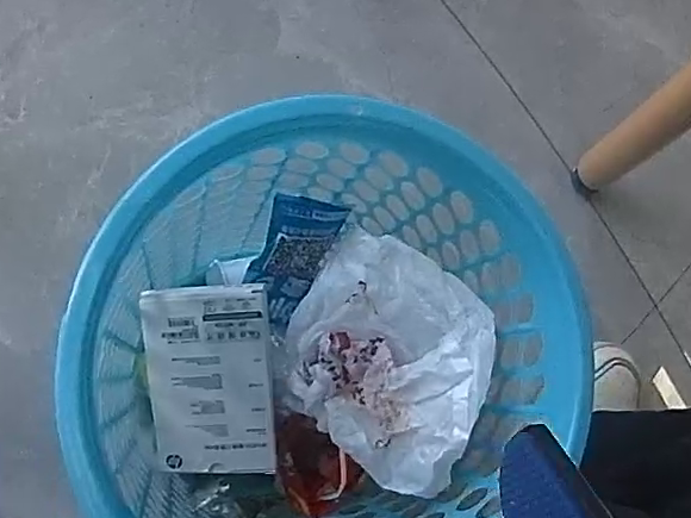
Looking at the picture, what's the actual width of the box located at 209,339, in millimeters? It measures about 74 millimeters.
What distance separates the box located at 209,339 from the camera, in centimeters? That's 43.4 centimeters.
